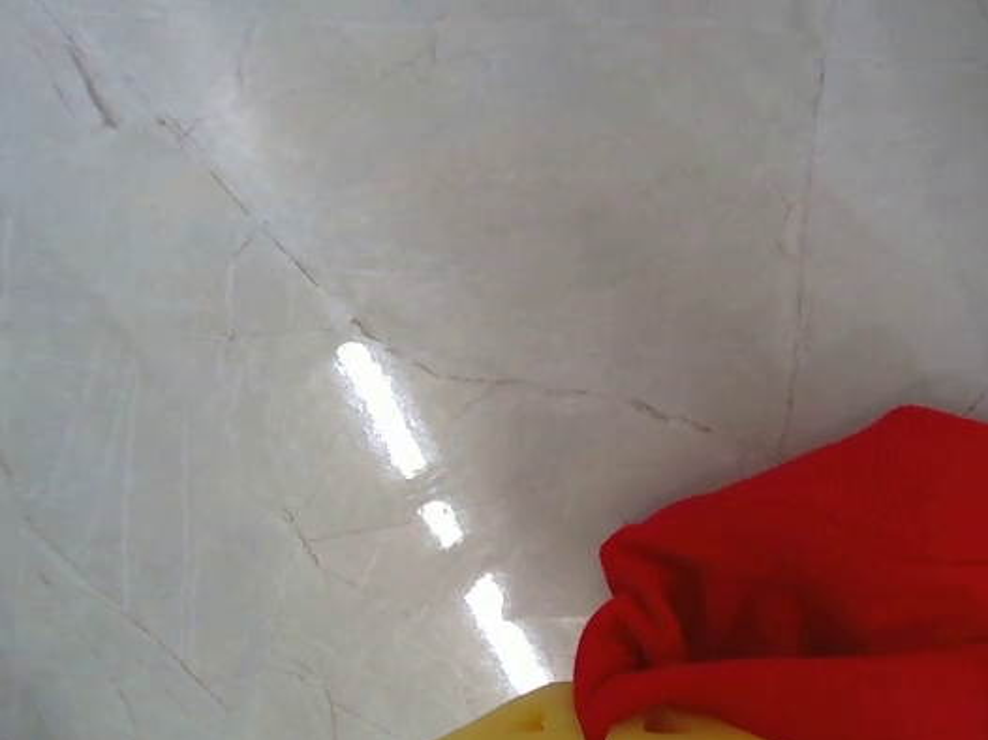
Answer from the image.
Operator: If arms enter from the left and right edges of the photo and the nearer arm always does the grasp, should the right arm take the red cloth located at (945, 607)?
Robot: Yes.
Operator: Suppose the image were accidentally flipped top-to-bottom. On which side of centre would the red cloth located at (945, 607) then be, left or right?
Robot: Right.
